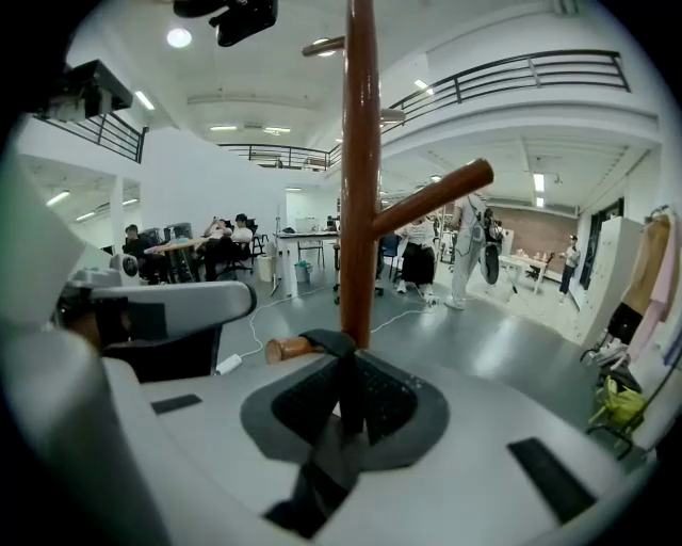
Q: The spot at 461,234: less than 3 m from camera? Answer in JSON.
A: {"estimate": true}
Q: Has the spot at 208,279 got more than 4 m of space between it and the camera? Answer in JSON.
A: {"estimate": false}
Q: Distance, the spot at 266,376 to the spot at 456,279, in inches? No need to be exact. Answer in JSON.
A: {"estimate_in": 87}
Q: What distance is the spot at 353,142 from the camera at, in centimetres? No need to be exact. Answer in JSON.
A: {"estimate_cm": 10}
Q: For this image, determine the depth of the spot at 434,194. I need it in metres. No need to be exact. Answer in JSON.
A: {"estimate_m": 0.08}
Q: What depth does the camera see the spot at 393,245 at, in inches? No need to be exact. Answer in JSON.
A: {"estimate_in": 96}
